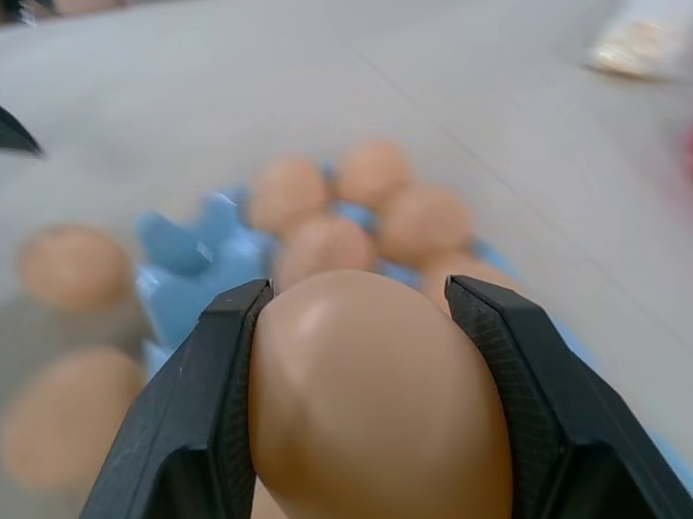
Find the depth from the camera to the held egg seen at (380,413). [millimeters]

66mm

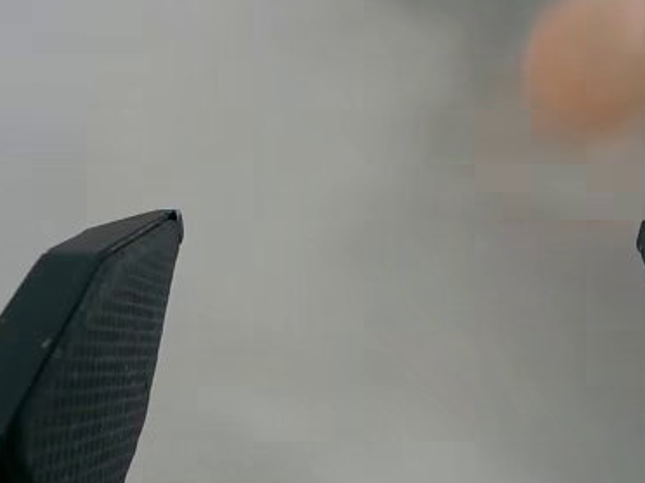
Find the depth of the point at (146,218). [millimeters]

99mm

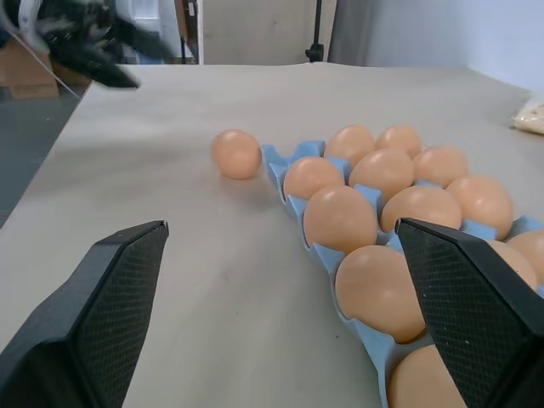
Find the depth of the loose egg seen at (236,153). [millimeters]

283mm

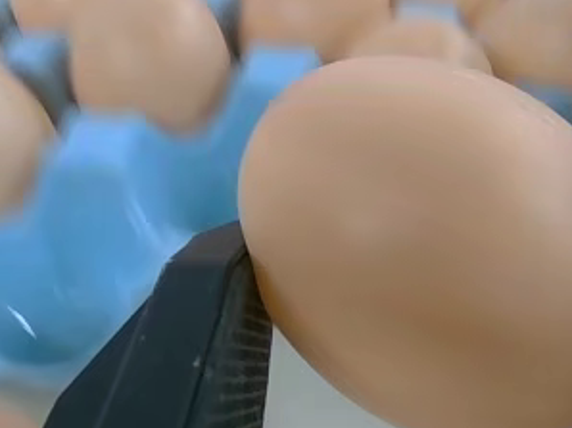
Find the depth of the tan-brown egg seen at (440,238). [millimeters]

75mm

